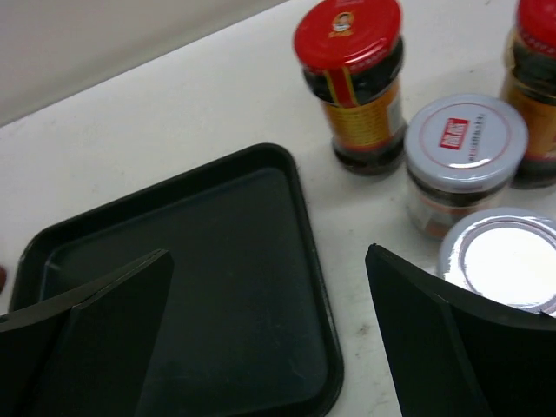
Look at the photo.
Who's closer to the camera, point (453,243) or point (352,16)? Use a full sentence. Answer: Out of point (453,243) and point (352,16), closest to the camera is point (453,243).
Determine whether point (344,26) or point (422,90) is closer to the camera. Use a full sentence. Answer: Of point (344,26) and point (422,90), the one in front from the camera's view is point (344,26).
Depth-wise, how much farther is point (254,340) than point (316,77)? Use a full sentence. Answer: From the camera, point (254,340) is more distant than point (316,77) by 69 millimeters.
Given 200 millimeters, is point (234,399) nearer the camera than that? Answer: no
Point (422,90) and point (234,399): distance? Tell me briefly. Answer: Straight-line distance, point (422,90) to point (234,399): 318 millimeters.
